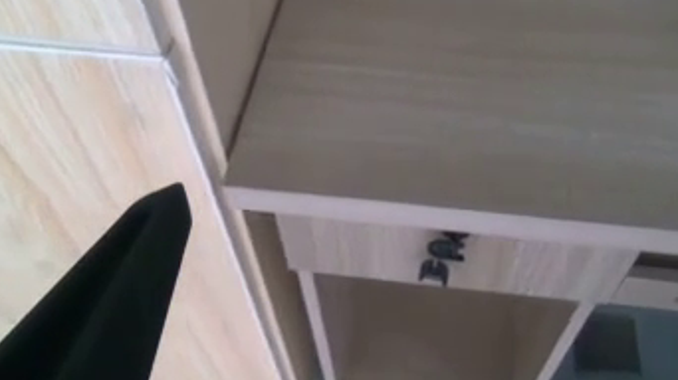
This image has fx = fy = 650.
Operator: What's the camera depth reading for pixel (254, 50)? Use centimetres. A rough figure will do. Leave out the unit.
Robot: 55
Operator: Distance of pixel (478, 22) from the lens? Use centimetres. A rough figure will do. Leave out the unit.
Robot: 58
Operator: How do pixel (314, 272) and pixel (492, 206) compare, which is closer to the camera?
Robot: pixel (492, 206)
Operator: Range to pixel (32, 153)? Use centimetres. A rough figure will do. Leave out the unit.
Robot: 50
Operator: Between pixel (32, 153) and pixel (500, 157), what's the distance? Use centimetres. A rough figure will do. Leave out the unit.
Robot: 35
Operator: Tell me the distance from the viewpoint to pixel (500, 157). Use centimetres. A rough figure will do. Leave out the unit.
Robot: 48
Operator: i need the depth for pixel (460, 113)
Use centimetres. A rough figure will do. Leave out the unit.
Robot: 51
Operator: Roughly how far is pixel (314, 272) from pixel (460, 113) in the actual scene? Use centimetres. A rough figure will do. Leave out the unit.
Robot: 20
